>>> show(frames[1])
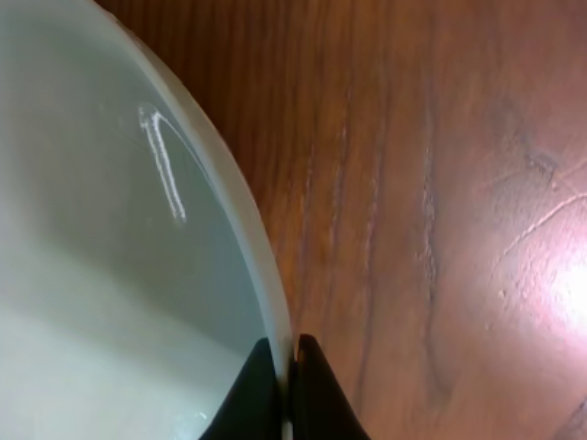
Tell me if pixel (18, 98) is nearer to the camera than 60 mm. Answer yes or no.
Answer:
No.
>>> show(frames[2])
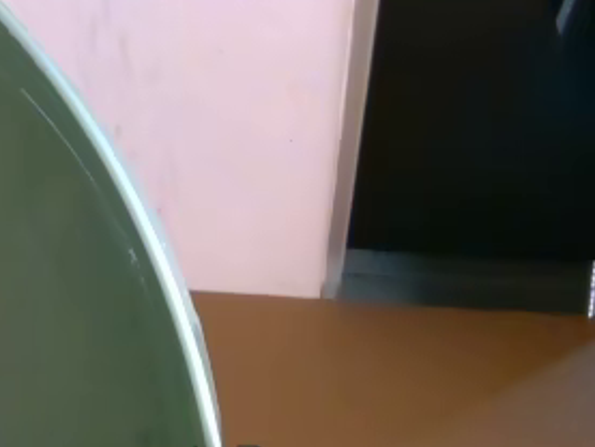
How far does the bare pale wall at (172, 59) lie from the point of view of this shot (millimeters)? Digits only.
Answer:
624
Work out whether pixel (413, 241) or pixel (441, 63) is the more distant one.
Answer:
pixel (413, 241)
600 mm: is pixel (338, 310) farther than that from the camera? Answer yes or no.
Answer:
Yes.
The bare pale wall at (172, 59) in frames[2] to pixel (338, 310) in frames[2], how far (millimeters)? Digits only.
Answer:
416
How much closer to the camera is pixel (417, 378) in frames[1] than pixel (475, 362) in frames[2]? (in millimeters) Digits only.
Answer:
697
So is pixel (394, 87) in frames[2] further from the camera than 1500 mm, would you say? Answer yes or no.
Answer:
No.
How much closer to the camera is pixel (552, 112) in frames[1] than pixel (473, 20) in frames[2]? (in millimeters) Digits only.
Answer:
519
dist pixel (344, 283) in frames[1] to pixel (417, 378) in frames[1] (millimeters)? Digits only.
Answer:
39
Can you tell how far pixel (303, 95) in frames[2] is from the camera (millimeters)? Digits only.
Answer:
663
